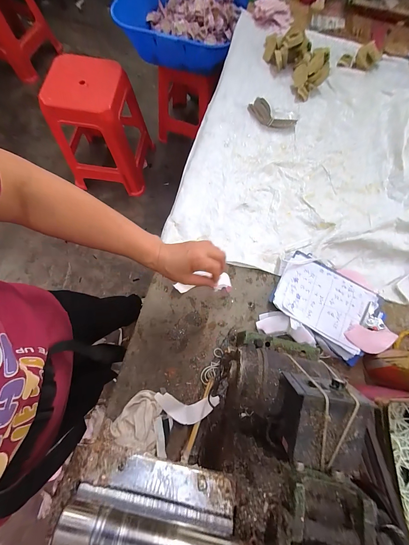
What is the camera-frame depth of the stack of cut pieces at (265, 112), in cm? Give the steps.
Edges: (250, 103), (289, 128)
Actual span across the view ≈ 13.6 cm
Span in the image = √((289 - 250)² + (128 - 103)²) = 46 px
Focal length ≈ 230 px
Depth = focal length × actual span / span in the image = 230 × 13.6 / 46 = 68.0 cm
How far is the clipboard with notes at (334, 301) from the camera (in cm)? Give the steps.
Edges: (289, 259), (382, 323)
Actual span across the view ≈ 25.4 cm
Span in the image = √((382 - 289)² + (323 - 259)²) = 113 px
Depth = focal length × actual span / span in the image = 230 × 25.4 / 113 = 51.7 cm
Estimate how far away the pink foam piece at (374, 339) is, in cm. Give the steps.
Edges: (344, 333), (396, 339)
Actual span across the view ≈ 11.2 cm
Span in the image = √((396 - 344)² + (339 - 333)²) = 52 px
Depth = focal length × actual span / span in the image = 230 × 11.2 / 52 = 49.5 cm
